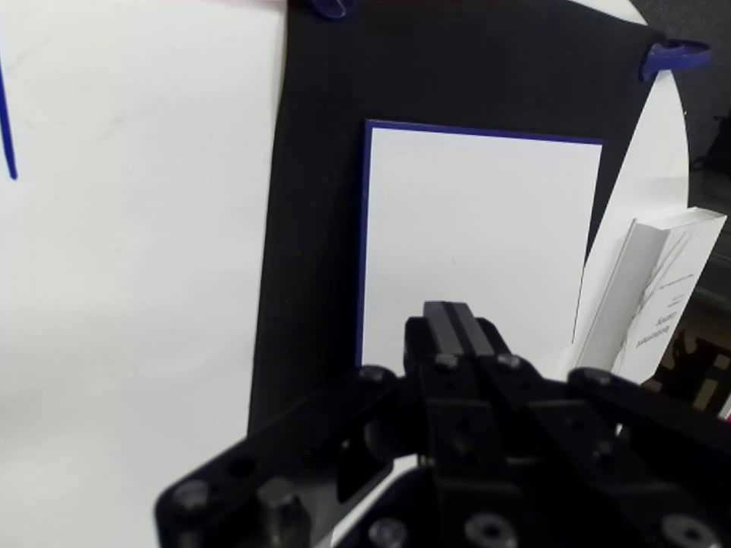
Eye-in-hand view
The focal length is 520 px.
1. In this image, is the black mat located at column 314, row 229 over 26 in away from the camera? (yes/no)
No.
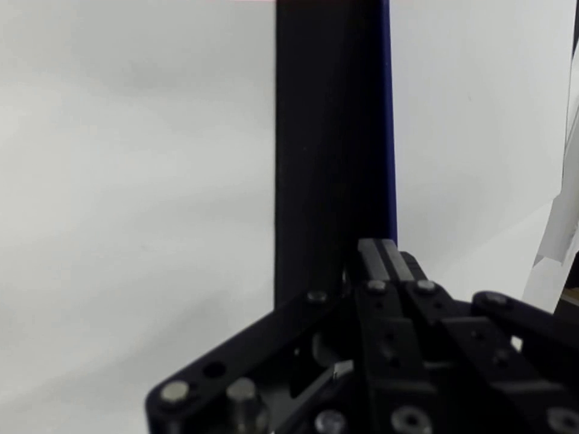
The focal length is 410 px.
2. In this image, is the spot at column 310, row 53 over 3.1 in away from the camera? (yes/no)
Yes.
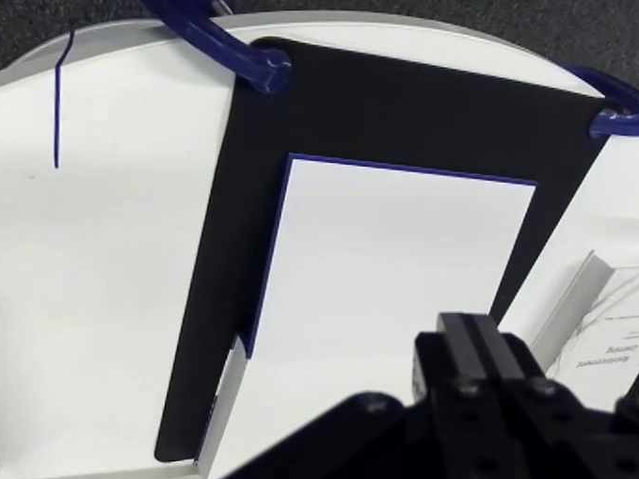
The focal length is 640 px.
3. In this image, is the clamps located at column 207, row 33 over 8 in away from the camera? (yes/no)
Yes.
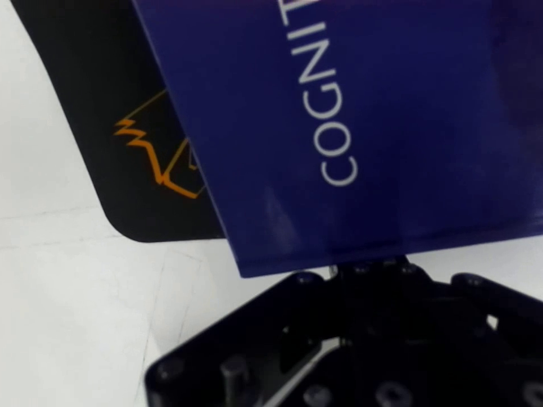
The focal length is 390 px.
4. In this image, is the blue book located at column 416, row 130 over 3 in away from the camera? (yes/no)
Yes.
